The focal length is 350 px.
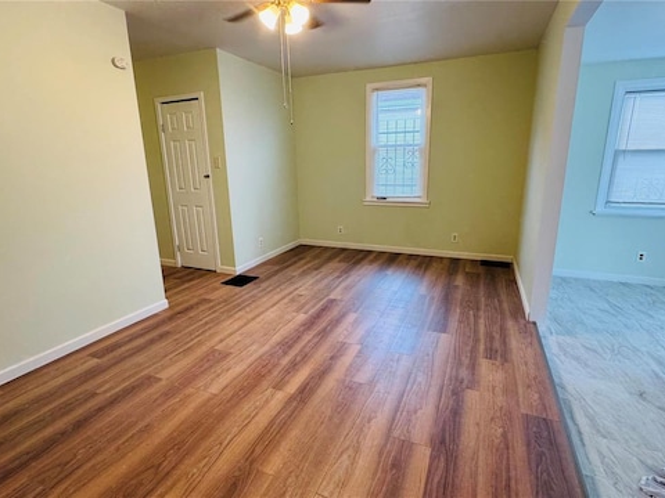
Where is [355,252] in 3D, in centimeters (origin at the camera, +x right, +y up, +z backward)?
(33, -5, -516)

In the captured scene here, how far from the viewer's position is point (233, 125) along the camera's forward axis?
399 cm

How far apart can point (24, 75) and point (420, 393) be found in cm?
309

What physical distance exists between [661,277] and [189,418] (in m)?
4.81

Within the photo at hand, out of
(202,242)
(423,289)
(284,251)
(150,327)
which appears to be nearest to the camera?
(150,327)

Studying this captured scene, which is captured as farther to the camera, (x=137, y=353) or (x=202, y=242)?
(x=202, y=242)

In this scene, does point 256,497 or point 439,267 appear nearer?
point 256,497

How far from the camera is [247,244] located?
441 cm

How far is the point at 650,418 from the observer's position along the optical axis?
6.17ft

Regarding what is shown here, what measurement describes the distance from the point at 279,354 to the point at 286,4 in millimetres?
2374

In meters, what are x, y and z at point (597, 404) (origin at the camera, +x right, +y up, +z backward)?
(1.49, -0.88, -1.98)

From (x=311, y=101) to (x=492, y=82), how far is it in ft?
7.78

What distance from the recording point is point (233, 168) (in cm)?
406

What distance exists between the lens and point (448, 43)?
3658 mm

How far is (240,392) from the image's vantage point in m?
2.07

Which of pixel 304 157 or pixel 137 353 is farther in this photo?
pixel 304 157

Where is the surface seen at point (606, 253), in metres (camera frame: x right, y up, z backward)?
(3.12, -0.06, -4.03)

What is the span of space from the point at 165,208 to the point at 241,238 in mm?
1105

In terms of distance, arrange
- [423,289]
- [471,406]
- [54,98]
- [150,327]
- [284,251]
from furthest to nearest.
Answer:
[284,251] > [423,289] > [150,327] > [54,98] > [471,406]

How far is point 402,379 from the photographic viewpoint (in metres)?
2.17

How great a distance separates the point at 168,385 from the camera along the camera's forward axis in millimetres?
2155

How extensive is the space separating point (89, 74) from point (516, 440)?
349 cm

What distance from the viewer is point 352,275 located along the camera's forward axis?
4111 mm
